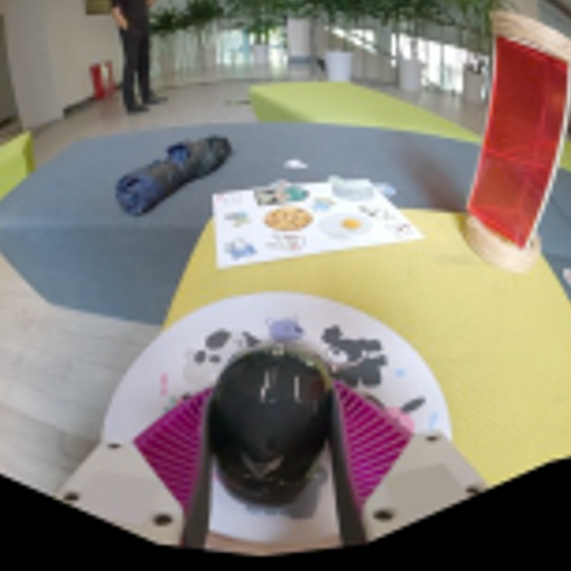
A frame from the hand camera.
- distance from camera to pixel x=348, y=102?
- 950 mm
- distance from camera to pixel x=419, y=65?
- 2938 mm
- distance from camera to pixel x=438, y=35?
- 2994 mm
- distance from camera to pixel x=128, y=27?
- 2052 mm
